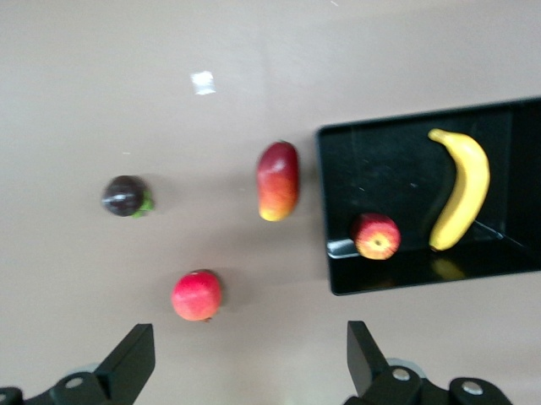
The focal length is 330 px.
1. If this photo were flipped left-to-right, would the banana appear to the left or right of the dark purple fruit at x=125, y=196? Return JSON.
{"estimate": "left"}
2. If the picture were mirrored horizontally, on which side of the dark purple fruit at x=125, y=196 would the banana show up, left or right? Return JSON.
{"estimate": "left"}
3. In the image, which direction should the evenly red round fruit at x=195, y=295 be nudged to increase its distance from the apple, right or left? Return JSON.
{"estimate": "left"}
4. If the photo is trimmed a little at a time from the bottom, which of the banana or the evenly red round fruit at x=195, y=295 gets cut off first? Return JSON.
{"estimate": "the evenly red round fruit"}
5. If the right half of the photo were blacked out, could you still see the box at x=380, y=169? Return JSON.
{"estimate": "no"}
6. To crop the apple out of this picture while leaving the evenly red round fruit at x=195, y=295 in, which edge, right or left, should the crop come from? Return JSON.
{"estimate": "right"}
